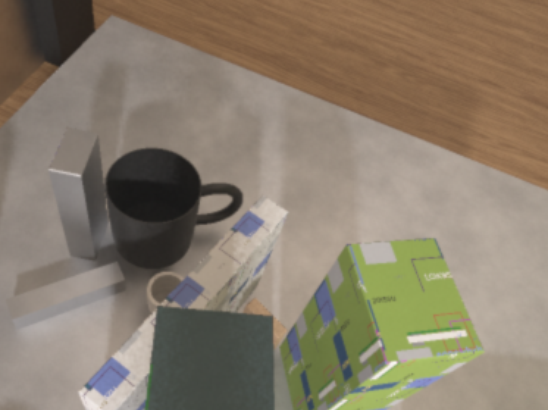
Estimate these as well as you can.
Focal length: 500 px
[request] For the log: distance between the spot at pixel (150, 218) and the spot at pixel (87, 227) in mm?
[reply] 83
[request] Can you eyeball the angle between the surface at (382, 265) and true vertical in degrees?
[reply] 90
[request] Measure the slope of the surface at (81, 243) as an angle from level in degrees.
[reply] 90
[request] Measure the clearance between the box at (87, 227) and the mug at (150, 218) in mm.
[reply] 4
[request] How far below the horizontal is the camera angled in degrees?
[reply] 51
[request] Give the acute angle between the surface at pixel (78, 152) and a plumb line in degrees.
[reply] 90
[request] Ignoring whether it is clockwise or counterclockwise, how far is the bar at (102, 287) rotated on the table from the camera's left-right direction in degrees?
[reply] 29
